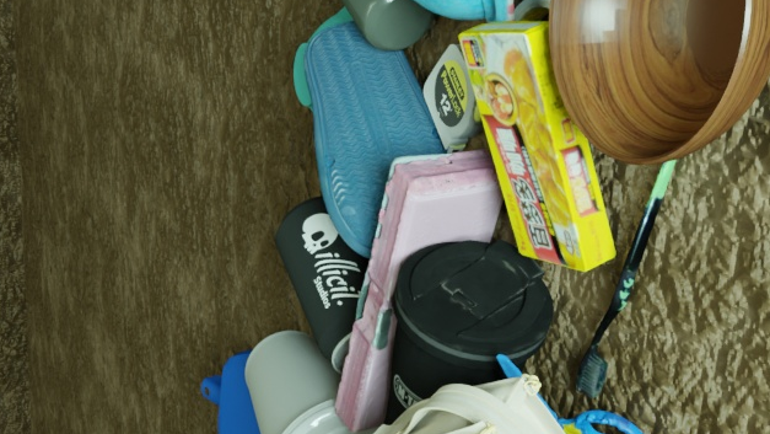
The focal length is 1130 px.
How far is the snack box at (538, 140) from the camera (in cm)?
69.2
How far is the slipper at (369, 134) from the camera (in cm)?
87.2
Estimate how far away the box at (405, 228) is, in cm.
82.9
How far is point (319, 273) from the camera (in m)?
0.915
